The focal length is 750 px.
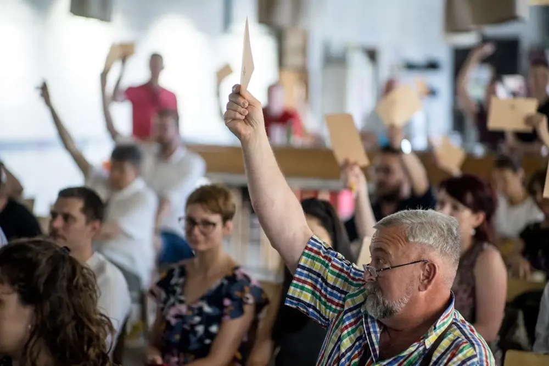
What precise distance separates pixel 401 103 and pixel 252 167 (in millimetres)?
2135

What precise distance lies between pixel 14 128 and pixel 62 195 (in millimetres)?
3305

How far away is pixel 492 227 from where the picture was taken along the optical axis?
2859mm

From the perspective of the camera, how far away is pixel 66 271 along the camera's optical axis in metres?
1.86

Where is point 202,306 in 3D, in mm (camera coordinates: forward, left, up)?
(2512, 240, -410)

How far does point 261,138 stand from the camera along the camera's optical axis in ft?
5.75

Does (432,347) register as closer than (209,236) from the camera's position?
Yes

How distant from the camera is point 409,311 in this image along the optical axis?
5.26 ft

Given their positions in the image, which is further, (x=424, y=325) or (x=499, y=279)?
(x=499, y=279)

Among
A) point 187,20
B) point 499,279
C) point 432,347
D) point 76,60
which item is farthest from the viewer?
point 187,20

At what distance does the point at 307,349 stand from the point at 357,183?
2.33ft

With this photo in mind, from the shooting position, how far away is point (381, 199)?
3.93 m

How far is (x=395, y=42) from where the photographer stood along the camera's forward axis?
12570 mm

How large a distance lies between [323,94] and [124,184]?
8059 mm

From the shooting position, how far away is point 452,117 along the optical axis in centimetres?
1298

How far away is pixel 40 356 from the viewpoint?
5.82 ft

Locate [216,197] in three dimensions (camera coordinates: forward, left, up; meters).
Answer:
(2.66, 0.20, -0.05)

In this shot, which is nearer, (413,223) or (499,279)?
(413,223)

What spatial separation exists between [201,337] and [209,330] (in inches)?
1.4

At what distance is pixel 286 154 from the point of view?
22.8ft

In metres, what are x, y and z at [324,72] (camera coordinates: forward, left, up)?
(11.78, -0.78, 1.72)

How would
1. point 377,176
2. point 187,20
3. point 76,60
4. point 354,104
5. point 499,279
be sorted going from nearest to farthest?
point 499,279, point 377,176, point 76,60, point 187,20, point 354,104

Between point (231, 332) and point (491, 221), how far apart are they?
3.53ft
